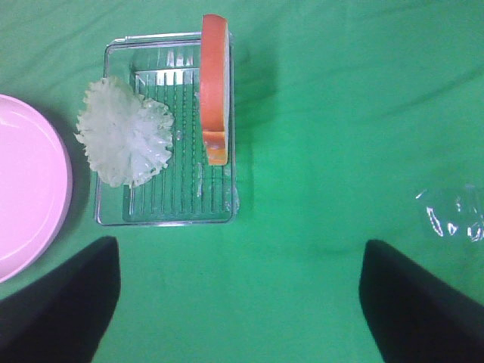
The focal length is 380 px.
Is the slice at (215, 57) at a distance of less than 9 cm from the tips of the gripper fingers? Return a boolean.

False

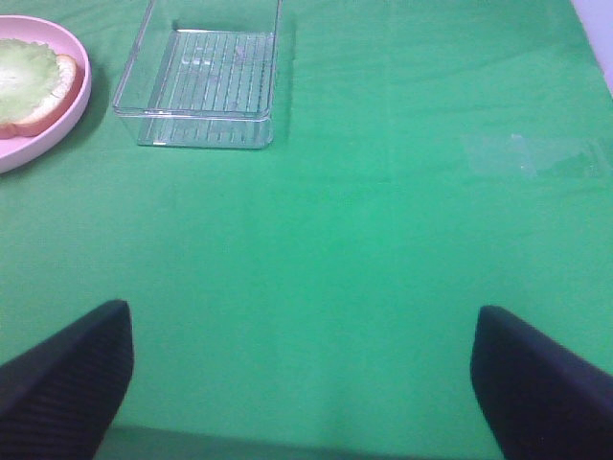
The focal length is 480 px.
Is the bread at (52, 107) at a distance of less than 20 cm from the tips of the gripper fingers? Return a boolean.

False

